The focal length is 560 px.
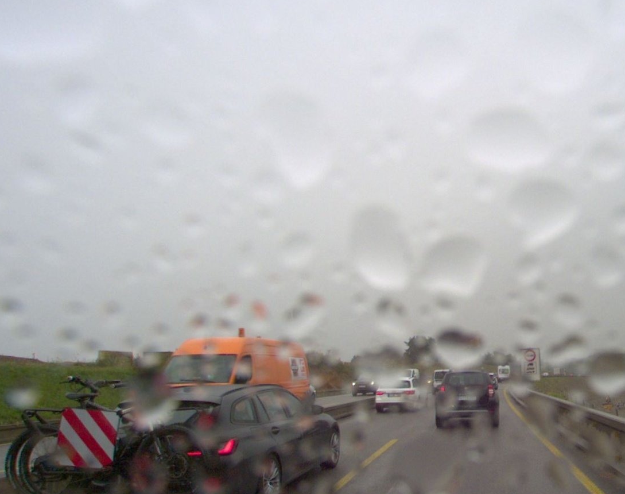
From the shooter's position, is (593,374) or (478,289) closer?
(593,374)

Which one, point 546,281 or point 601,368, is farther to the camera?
point 546,281

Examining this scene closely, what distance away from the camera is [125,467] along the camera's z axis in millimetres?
5042

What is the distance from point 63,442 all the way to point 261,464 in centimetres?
158

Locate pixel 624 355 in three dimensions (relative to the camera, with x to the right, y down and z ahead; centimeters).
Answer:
(1814, 580, 2907)

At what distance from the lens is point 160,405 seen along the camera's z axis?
5188 mm

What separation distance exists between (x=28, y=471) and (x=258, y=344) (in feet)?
35.1

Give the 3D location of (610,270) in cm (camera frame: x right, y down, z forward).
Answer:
(1724, 93, 3002)

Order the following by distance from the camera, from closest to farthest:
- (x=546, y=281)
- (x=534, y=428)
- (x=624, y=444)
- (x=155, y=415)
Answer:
1. (x=155, y=415)
2. (x=624, y=444)
3. (x=534, y=428)
4. (x=546, y=281)

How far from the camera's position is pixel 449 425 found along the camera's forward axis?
1401cm

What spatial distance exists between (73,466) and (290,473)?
2876 millimetres

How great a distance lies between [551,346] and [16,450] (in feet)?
102

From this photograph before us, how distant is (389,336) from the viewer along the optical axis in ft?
71.4

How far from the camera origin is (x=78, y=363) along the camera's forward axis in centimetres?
533

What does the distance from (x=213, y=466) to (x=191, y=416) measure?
50cm

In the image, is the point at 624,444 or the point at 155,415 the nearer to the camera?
the point at 155,415

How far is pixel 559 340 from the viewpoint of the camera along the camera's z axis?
102 ft

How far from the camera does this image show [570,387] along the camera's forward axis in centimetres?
3021

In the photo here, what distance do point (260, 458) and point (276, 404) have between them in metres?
1.69

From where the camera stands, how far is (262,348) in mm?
15576

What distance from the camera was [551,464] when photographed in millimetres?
29241

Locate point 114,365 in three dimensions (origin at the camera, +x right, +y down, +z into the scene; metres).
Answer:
(-1.61, 1.02, 5.24)

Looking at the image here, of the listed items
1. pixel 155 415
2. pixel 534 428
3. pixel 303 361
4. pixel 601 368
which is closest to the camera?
pixel 155 415
